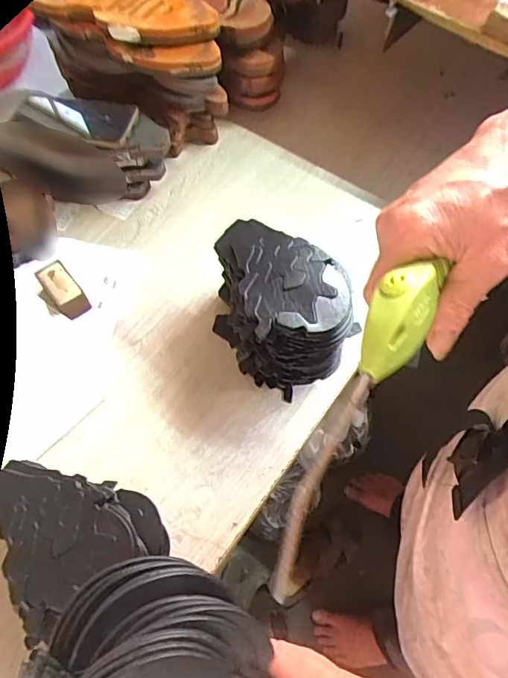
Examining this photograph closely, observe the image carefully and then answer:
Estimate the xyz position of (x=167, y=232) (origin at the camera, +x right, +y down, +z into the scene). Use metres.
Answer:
(-0.122, -0.151, 0.707)

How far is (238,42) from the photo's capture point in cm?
70.9

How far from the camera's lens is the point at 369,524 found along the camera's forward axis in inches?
47.30

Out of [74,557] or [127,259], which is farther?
[127,259]

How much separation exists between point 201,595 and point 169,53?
0.668 m

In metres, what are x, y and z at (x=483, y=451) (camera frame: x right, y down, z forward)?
(0.172, 0.084, 0.374)

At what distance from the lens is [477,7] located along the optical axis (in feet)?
1.969

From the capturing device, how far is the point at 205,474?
1.738 ft

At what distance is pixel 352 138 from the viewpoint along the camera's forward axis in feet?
2.512

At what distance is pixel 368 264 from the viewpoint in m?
0.673

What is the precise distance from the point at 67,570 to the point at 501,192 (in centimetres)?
42.4

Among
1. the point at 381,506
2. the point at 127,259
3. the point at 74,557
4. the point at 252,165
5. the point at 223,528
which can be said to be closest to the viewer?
the point at 74,557

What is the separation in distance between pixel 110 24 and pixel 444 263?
2.072ft

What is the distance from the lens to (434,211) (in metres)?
0.273

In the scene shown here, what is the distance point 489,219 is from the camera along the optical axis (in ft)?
0.893

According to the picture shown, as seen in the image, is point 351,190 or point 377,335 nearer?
point 377,335

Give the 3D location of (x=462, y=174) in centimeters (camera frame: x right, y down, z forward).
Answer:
(11.5, -9.1, 27.7)

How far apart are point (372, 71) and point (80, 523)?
776 mm

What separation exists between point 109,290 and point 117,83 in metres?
0.326

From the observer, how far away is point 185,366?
592 mm

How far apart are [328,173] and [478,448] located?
488 mm

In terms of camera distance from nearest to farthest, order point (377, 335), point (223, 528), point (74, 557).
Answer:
point (377, 335)
point (74, 557)
point (223, 528)

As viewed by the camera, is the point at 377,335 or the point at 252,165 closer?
the point at 377,335
